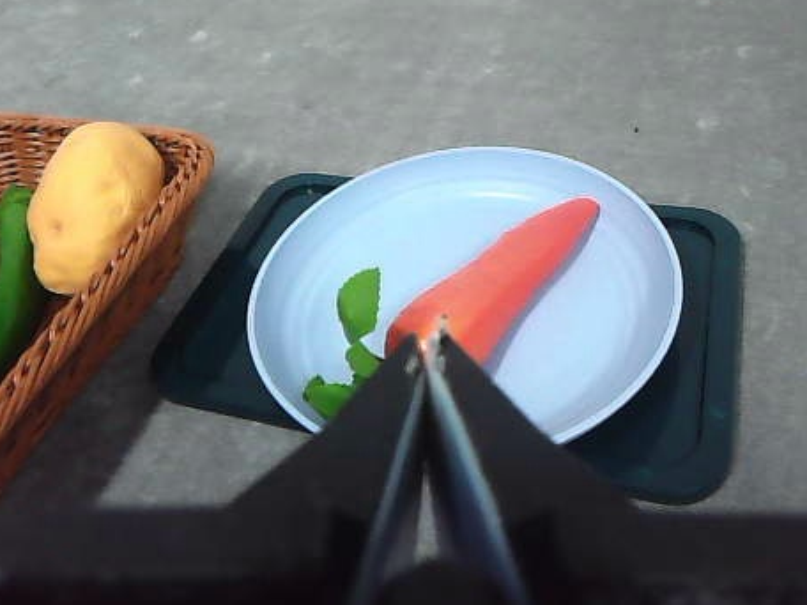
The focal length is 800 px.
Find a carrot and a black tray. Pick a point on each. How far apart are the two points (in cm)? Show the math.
Carrot: at (480, 299), depth ≈ 34.7 cm
Black tray: at (662, 446), depth ≈ 32.0 cm
Gap across the image ≈ 9.0 cm
Depth gap = 34.7 - 32.0 = 2.7 cm
Straight-line distance = √(gap across the image² + depth gap²) = √(9.0² + 2.7²) = 9.4 cm
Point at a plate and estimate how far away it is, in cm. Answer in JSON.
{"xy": [422, 213], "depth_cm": 43.1}
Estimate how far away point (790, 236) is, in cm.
40.3
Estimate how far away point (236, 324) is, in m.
0.406
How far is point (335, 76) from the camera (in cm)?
59.0
